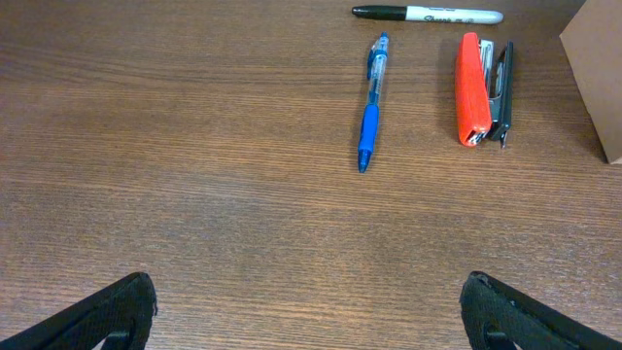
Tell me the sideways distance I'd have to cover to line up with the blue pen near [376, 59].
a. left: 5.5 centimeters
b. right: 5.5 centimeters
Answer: b
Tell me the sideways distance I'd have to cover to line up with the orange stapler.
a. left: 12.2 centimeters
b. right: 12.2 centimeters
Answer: b
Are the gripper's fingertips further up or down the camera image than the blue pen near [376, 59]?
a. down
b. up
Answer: a
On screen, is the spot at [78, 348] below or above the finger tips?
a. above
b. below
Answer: b
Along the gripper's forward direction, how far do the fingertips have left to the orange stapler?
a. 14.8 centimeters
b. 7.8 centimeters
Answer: a
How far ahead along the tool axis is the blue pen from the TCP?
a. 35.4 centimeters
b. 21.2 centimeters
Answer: b
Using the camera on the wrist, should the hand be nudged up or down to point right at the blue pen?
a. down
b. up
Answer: b
